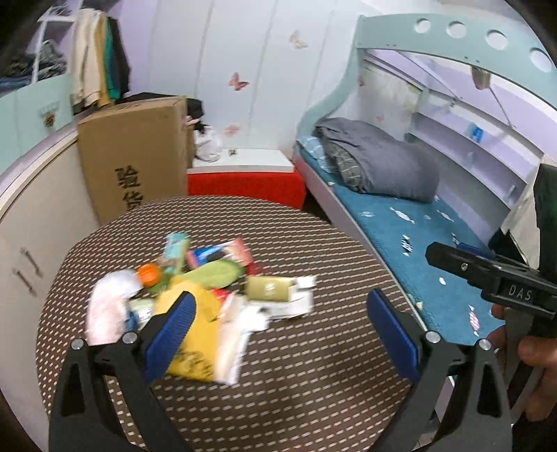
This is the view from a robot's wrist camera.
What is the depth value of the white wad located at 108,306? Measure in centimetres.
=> About 16.6 cm.
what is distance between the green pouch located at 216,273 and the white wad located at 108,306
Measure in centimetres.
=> About 14.0 cm.
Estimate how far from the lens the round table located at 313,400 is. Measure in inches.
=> About 6.8 in.
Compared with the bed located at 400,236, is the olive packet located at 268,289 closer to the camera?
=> Yes.
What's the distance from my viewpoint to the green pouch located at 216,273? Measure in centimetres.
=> About 25.1 cm.
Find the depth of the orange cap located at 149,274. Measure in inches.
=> About 9.1 in.
